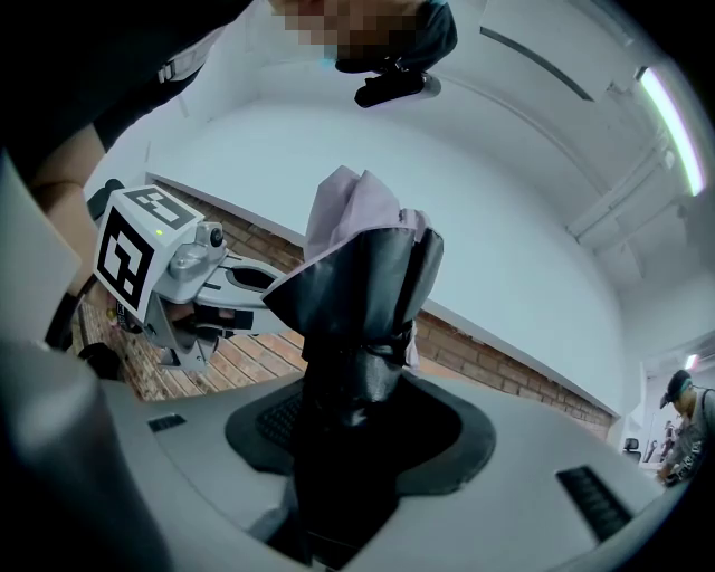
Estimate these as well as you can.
For point (470, 280) and the folded umbrella at (363, 278), which is farther from the camera?
A) point (470, 280) B) the folded umbrella at (363, 278)
-> A)
what is distance between the folded umbrella at (363, 278) and point (383, 400)
A) 43 cm B) 7 cm C) 12 cm D) 23 cm
-> B)
Give me the direct distance from point (513, 322) to point (489, 216).
A) 53 cm B) 84 cm
-> A)
i need the depth for point (438, 335)
A) 35 cm B) 58 cm
-> B)
Check the photo: how much farther is point (483, 158) than point (489, 216)?
A) 30 cm B) 20 cm C) 9 cm D) 13 cm
-> A)
